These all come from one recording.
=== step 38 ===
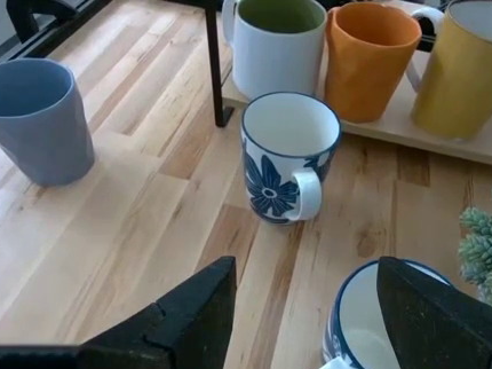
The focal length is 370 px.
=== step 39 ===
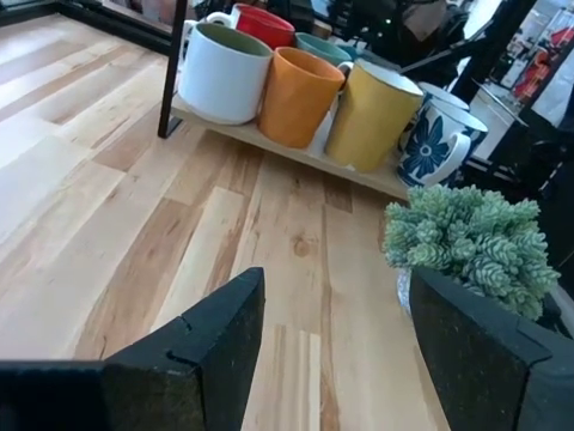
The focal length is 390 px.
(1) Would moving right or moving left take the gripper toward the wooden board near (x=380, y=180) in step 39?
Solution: Right
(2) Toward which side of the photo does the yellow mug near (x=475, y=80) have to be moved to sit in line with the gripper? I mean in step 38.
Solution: Left
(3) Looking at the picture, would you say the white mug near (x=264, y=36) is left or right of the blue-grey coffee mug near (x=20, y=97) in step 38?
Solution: Right
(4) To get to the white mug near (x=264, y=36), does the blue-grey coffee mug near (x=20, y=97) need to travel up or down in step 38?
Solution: Up
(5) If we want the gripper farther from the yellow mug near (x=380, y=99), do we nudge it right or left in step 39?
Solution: Left
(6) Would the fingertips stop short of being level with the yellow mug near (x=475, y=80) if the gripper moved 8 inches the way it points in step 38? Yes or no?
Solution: Yes
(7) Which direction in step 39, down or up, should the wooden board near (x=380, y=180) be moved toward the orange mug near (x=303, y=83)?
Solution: Up
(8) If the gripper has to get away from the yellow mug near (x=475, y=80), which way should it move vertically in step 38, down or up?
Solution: Down
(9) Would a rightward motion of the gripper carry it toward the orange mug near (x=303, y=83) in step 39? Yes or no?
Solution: No
